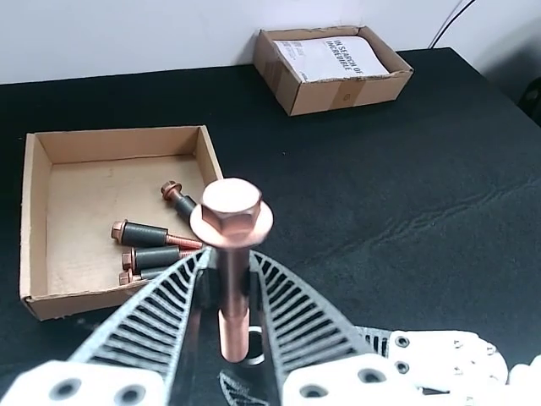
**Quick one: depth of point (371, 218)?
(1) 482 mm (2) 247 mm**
(1) 482 mm

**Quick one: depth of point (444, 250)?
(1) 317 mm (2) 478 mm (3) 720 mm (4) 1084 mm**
(2) 478 mm

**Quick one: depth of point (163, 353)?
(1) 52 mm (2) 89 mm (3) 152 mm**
(2) 89 mm

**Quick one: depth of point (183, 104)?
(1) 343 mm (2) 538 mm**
(2) 538 mm

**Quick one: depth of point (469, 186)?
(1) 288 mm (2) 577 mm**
(2) 577 mm

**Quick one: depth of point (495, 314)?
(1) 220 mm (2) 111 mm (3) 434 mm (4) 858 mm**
(3) 434 mm

